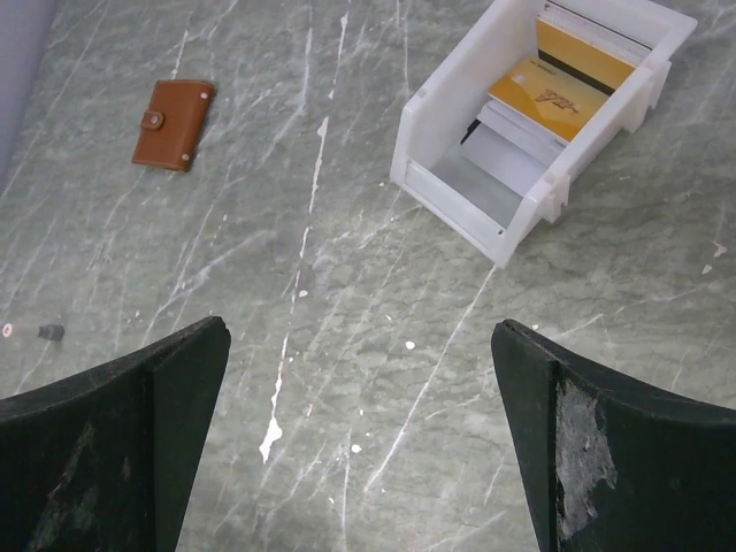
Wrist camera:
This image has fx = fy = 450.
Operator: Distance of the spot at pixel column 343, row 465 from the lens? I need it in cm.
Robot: The camera is 36.9 cm from the spot at pixel column 343, row 465.
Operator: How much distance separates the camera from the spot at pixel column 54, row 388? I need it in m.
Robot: Somewhere near 0.091 m.
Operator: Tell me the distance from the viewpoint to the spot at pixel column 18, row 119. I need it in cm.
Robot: Roughly 65.4 cm from the viewpoint.
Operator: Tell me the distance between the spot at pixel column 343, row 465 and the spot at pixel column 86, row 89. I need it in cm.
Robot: Straight line: 59.3 cm.
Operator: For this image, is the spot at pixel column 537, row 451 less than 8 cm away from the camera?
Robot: No
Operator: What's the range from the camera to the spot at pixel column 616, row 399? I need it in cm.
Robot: Depth: 7.7 cm.
